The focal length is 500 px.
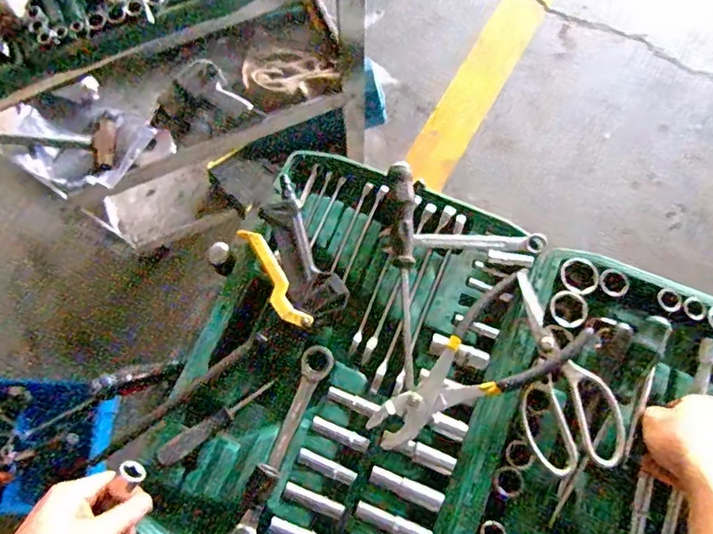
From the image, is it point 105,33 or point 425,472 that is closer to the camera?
point 425,472

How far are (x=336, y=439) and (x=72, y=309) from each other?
1.04 m

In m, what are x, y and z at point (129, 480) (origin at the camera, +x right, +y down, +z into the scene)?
(-0.200, 0.188, 0.439)

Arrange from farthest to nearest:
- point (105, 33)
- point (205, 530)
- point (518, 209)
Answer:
point (518, 209) > point (105, 33) > point (205, 530)

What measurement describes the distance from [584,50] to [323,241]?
141.1cm

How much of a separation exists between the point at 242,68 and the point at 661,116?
1221mm

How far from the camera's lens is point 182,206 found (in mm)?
1412

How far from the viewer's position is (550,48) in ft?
5.21

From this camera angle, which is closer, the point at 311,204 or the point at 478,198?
the point at 311,204

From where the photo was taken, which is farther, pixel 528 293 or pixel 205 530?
pixel 528 293

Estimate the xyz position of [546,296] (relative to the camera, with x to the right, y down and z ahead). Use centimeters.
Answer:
(20.7, 3.3, 55.3)

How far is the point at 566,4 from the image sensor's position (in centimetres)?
163.0

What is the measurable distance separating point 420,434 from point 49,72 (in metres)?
0.64

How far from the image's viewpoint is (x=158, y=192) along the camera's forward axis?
133.8 cm

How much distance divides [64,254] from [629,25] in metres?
1.82

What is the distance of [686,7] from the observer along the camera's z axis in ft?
5.54

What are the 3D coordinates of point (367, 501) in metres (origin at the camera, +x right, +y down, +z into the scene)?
(0.011, 0.239, 0.512)

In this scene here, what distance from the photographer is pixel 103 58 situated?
0.66 metres

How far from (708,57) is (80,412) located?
2.20 m

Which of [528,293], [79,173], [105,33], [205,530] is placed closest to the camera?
[205,530]

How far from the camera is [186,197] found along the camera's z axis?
140.0 cm

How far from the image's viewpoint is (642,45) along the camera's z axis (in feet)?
5.14

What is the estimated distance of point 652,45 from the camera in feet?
5.11
